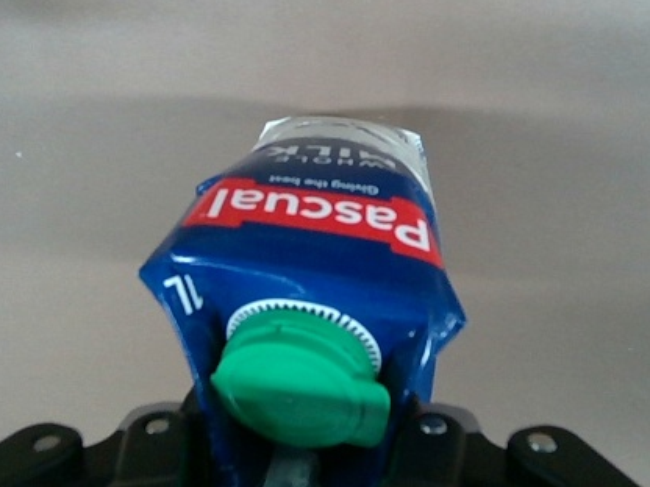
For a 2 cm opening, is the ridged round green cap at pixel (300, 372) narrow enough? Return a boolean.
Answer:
False
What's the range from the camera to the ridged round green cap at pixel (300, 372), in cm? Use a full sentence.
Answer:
In camera coordinates, the ridged round green cap at pixel (300, 372) has a depth of 11.3 cm.
